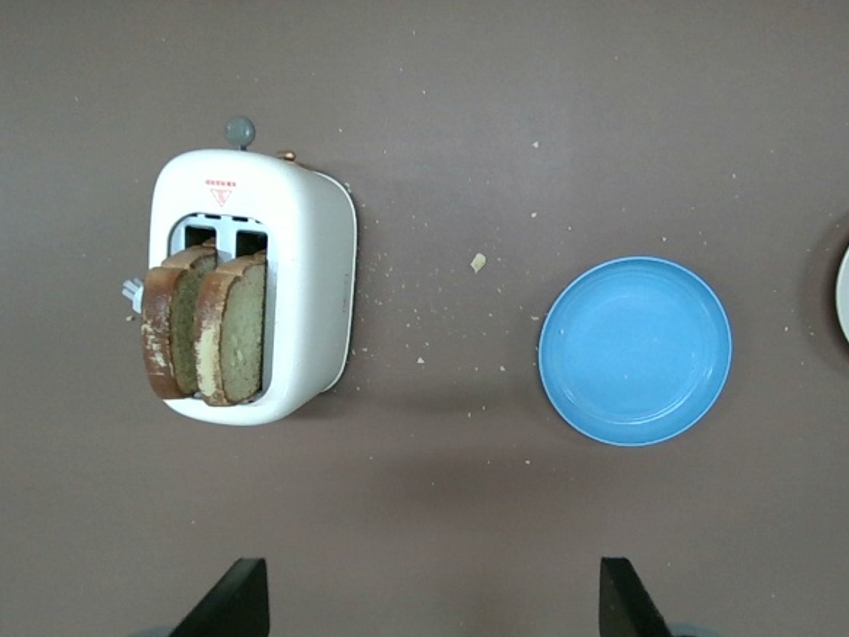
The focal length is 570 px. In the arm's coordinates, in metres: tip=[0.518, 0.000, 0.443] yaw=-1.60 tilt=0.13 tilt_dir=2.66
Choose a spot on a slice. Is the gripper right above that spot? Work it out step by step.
Slice: pixel (172, 283)
Going straight down, the gripper lands at: (484, 330)
Error right in the picture ~ -0.207 m
Error up in the picture ~ 0.069 m
Picture right, in the arm's axes = (cos(yaw), sin(yaw)) = (cos(-1.60), sin(-1.60)) = (-0.029, -1.000)
Picture up, in the arm's axes = (-sin(yaw), cos(yaw)) = (1.000, -0.029)
Move = error right * picture right + error up * picture up = -0.207 * (-0.029, -1.000) + 0.069 * (1.000, -0.029) = (0.075, 0.205) m
Goal = tip + move = (0.518, 0.000) + (0.075, 0.205) = (0.593, 0.205) m
Distance to move = sqrt(0.075**2 + 0.205**2) = 0.218 m
Lined up (within 0.02 m)? 0.218 >= 0.02, so no
